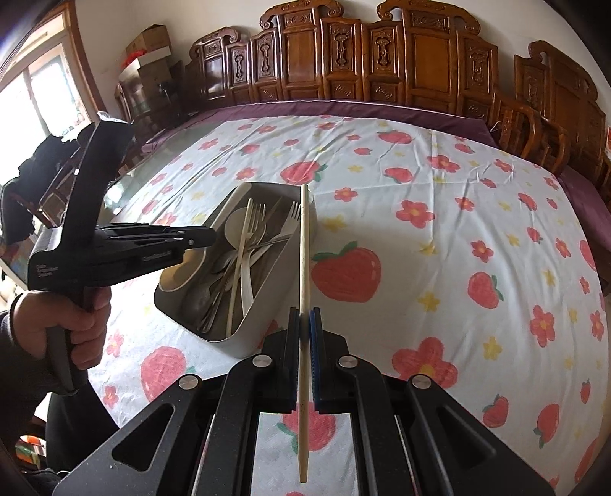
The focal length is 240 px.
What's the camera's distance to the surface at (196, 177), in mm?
About 472 millimeters

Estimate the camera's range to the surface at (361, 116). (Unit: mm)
About 828 millimeters

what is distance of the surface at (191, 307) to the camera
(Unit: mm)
About 258 millimeters

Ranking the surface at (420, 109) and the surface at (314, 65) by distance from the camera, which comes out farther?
The surface at (314, 65)

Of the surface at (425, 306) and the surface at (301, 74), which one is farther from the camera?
The surface at (301, 74)

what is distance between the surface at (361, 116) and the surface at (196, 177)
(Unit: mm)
About 722 millimeters

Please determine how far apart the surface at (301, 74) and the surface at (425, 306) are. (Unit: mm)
About 1364 millimeters

